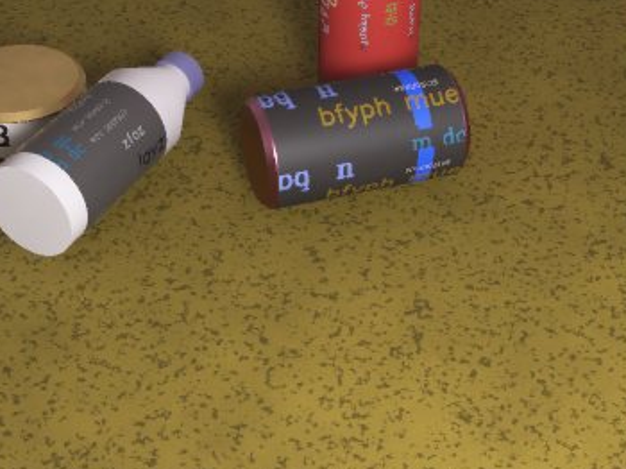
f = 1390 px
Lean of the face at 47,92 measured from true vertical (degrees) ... 90 degrees
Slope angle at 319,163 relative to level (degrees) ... 74 degrees
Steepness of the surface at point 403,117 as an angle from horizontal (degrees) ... 44 degrees
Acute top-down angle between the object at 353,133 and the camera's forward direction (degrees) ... 72 degrees
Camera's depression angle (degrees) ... 39 degrees
